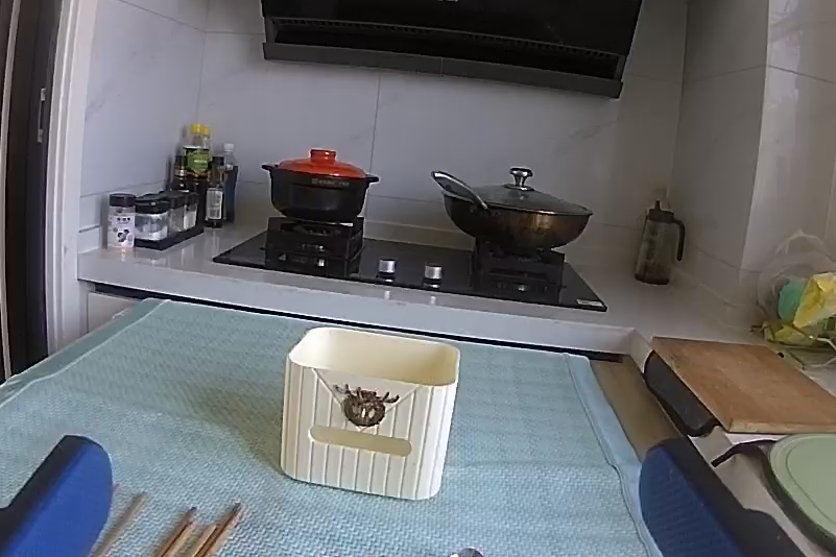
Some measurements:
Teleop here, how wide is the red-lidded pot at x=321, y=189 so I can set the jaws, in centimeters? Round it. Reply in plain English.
Side to side, the width of the red-lidded pot at x=321, y=189 is about 20 cm.
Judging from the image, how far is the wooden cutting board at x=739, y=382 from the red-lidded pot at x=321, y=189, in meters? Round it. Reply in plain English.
The wooden cutting board at x=739, y=382 and the red-lidded pot at x=321, y=189 are 0.87 m apart.
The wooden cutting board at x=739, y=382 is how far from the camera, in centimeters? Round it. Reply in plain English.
The estimated depth of the wooden cutting board at x=739, y=382 from the camera is 74 cm.
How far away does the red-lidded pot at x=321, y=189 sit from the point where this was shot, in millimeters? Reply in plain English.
In camera coordinates, the red-lidded pot at x=321, y=189 has a depth of 1313 mm.
